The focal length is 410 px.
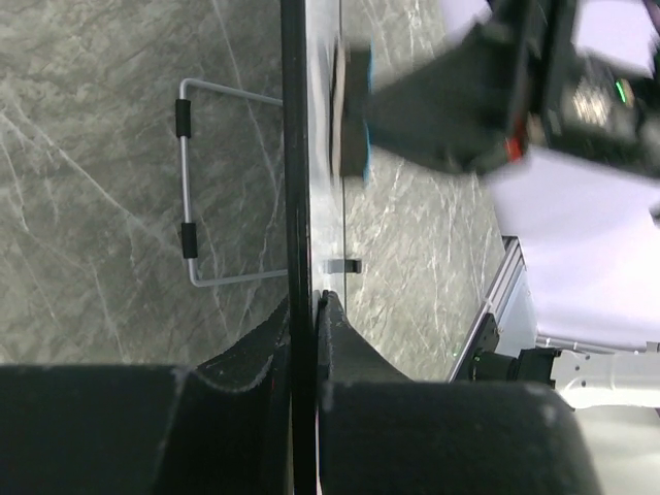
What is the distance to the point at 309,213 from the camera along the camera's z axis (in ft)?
0.333

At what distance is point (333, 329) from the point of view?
0.101 m

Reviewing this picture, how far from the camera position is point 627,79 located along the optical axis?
8.49 inches

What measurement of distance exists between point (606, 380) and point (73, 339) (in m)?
0.559

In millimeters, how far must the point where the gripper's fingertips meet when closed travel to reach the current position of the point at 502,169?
149

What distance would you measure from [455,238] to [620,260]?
35.0 centimetres

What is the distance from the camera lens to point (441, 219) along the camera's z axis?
1.910 feet

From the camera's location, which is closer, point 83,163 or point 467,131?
point 467,131

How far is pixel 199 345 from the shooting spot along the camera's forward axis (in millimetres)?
311

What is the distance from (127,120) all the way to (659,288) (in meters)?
0.869

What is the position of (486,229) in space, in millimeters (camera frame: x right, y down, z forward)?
(275, -36, 702)

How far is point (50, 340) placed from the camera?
0.784 ft

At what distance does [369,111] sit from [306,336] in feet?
0.465

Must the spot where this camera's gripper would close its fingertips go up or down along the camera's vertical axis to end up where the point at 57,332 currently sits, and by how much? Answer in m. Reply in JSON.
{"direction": "down", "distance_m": 0.032}

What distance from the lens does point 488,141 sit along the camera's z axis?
0.672 ft

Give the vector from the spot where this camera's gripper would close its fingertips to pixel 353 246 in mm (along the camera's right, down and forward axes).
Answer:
(33, -21, 290)

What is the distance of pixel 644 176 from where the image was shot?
0.813ft

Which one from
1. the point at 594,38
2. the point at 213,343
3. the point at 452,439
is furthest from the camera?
the point at 594,38

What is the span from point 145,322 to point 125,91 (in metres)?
0.157

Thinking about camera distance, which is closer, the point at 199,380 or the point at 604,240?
the point at 199,380

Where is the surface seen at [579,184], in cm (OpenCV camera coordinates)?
(41.9, -11.1, 66.9)

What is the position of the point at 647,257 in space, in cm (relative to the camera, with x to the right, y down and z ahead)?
(55.1, 1.2, 69.0)

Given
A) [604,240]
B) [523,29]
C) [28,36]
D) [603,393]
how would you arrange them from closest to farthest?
[523,29] → [28,36] → [603,393] → [604,240]

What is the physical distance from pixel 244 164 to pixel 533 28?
0.731 feet

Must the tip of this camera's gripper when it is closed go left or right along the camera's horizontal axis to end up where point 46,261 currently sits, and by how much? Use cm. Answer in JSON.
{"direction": "left", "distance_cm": 16.1}

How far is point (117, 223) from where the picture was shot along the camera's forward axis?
26.5 cm

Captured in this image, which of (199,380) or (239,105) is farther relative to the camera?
(239,105)
